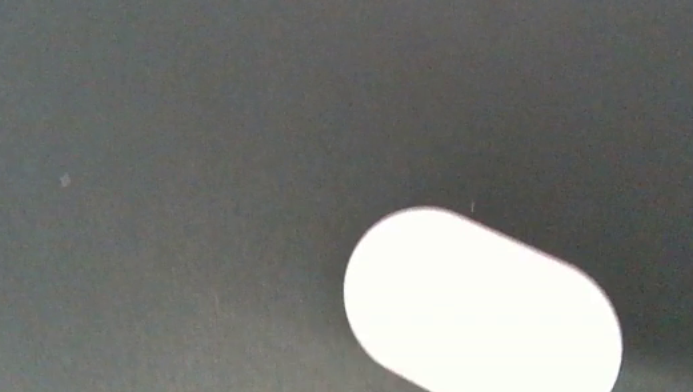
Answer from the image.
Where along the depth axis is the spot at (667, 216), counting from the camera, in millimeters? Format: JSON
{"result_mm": 141}

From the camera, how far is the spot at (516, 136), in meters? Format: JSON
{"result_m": 0.15}

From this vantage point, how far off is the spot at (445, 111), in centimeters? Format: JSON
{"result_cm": 16}

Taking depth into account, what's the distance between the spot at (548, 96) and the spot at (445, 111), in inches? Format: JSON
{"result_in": 1}

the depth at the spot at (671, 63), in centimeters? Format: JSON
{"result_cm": 15}

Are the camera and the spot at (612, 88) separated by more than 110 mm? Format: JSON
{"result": true}

